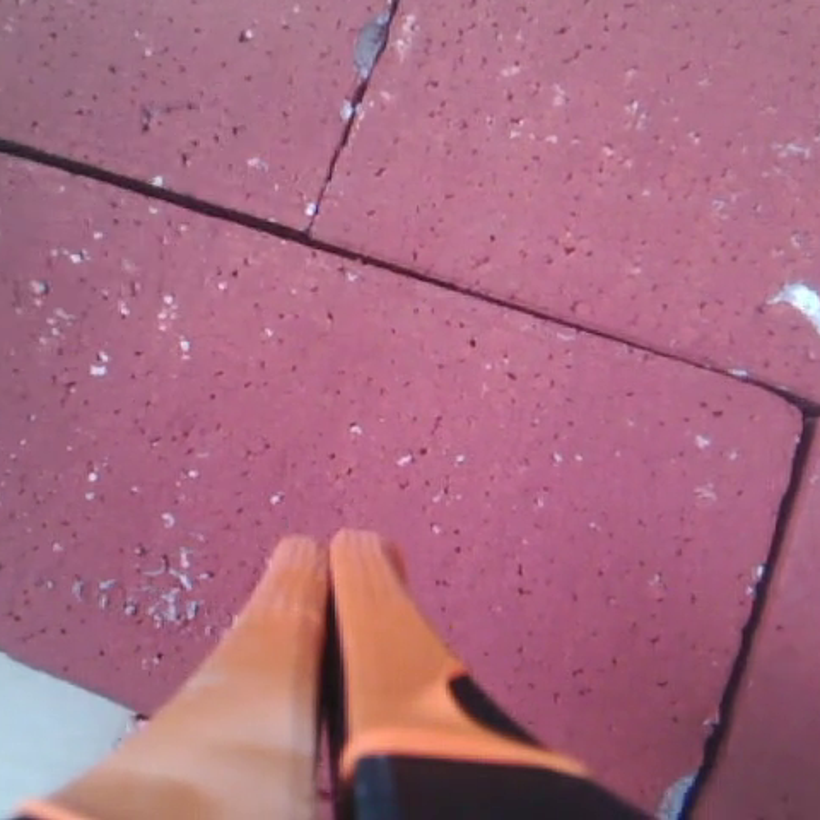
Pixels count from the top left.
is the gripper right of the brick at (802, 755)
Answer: no
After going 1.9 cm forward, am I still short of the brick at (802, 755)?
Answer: yes
